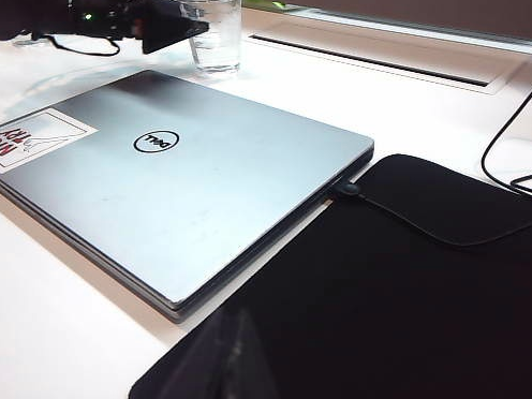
Determine whether the closed silver laptop is positioned to the right of the gripper in the frame. Reply YES or NO. Answer: NO
fingertips to the closed silver laptop, forward component along the tool axis only? (Unit: centimetres) A rough figure will do. Digits only. Answer: 25
